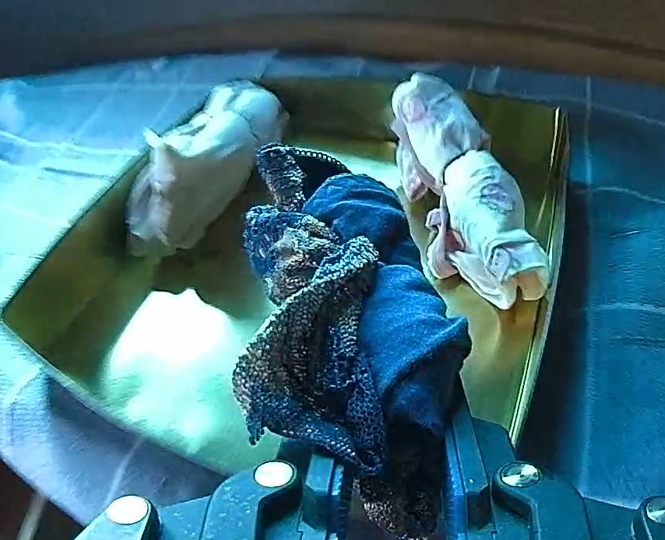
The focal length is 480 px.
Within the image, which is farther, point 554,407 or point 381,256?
point 554,407

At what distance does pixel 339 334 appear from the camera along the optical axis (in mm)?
101

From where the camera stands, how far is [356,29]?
1.470 feet

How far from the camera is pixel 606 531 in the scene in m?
0.061

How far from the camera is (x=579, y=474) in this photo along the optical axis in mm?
176

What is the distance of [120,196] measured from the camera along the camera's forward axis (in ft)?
1.004

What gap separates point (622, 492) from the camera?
6.46 inches

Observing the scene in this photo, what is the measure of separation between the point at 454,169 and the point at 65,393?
258mm

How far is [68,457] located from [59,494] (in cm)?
2.3

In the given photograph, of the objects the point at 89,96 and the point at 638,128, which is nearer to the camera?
the point at 638,128

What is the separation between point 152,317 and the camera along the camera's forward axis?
0.927 ft

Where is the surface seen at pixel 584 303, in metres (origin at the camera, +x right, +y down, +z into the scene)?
(0.136, 0.019, 0.234)

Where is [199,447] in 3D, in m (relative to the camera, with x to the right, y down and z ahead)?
(-0.068, 0.088, 0.222)

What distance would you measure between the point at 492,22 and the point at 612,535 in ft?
1.442

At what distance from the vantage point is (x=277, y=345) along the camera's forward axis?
0.318ft

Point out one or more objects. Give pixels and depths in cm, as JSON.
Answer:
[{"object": "tray", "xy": [511, 350], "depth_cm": 22.3}]

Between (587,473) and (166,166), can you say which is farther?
(166,166)

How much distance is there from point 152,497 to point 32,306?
0.145 m
